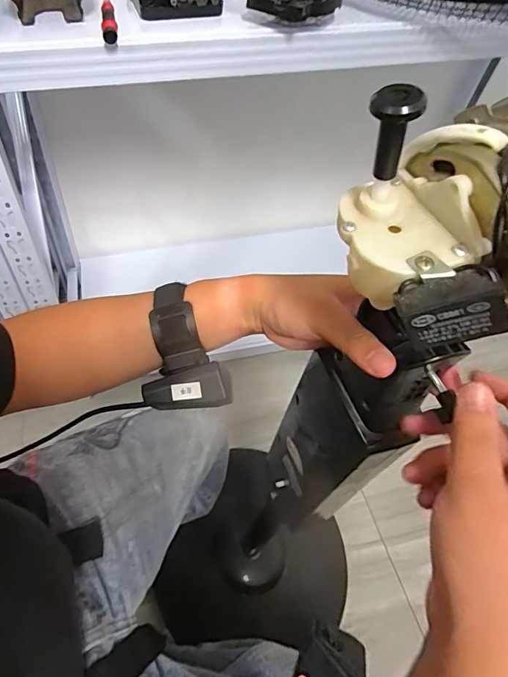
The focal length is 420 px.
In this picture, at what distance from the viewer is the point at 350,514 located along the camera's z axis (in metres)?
1.111

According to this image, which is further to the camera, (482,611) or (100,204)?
(100,204)

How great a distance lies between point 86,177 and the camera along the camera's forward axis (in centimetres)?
106.0

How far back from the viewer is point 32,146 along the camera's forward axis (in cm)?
86.2

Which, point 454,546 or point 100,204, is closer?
point 454,546

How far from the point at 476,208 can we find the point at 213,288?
0.660 feet

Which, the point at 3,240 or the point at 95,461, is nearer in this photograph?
the point at 95,461

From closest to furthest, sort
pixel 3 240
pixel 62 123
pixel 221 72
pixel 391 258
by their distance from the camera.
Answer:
pixel 391 258 < pixel 221 72 < pixel 3 240 < pixel 62 123

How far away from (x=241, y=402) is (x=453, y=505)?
0.988 m

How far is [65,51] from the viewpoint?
40.5 centimetres

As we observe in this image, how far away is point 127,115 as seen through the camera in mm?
921

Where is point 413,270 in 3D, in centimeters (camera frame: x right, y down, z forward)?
(6.2, -3.2, 18.2)

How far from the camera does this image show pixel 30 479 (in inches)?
19.23

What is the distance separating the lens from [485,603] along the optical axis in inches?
8.78

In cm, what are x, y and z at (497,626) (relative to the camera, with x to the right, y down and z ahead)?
(9.5, 11.2, 22.0)

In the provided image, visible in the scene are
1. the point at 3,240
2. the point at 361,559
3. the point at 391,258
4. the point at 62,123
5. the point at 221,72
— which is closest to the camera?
the point at 391,258

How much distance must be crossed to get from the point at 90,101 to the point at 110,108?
5.1 cm

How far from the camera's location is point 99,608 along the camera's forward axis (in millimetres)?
443

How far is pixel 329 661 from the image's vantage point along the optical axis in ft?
0.824

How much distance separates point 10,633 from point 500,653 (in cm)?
30.4

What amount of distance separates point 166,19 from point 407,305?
51.1cm

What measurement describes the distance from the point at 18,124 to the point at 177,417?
0.734 m

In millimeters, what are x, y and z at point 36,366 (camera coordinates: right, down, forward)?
(-175, 18, 319)
